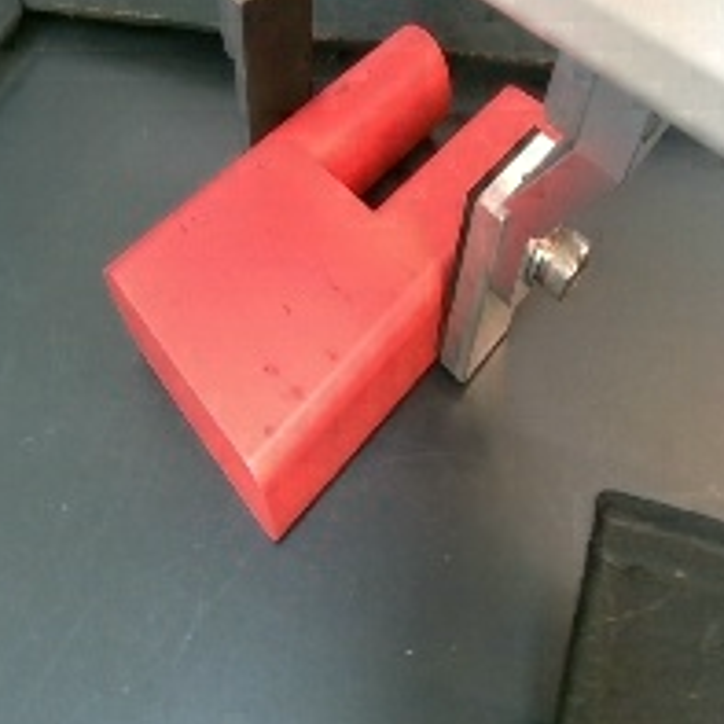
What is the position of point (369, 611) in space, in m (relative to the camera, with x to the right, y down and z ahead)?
(0.001, 0.037, 0.114)

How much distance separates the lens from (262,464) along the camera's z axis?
0.112m

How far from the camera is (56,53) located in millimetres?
211

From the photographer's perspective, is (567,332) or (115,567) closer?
(115,567)

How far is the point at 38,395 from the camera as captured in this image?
0.459ft

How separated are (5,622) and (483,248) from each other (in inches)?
4.46

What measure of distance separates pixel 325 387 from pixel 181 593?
0.142ft

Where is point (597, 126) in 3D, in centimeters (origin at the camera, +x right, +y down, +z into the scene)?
(4.0, -3.0, 10.1)

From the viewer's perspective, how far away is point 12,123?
19.2 cm

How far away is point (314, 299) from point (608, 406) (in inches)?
2.72

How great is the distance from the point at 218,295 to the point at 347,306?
0.029 metres

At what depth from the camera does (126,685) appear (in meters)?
0.108

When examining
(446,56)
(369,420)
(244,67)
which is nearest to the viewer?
(369,420)

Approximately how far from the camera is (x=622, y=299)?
0.484 ft

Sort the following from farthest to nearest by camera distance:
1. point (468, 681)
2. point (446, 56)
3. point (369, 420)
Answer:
point (446, 56)
point (369, 420)
point (468, 681)

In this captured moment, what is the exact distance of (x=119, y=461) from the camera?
131 millimetres

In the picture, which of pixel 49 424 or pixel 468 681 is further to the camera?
pixel 49 424

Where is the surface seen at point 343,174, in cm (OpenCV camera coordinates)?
(-0.5, -3.9, 16.0)

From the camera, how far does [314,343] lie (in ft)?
0.404

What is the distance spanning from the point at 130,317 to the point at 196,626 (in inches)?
2.26

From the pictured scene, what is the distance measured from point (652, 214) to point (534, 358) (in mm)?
52

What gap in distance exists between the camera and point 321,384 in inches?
4.68

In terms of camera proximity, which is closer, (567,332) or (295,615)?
(295,615)
